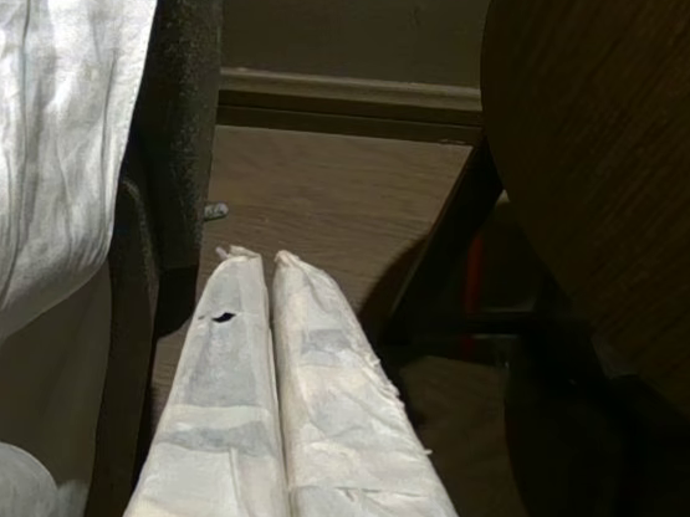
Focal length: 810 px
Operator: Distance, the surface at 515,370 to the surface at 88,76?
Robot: About 605mm.
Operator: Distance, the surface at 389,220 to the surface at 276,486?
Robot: About 725mm.
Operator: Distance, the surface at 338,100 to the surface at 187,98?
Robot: About 346mm.
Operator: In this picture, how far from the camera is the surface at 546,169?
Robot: About 334mm.
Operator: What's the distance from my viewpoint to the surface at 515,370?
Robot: About 766mm.
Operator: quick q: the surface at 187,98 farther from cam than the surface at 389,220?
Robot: No.
